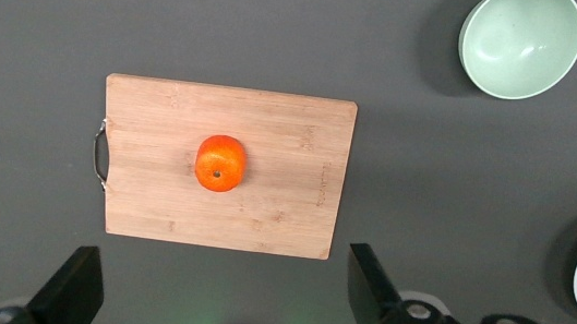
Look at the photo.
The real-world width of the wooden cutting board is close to 32.4 cm.
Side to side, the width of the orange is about 6.2 cm.
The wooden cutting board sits 59.8 cm from the camera.
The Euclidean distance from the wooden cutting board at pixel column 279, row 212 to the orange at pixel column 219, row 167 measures 13.6 cm.
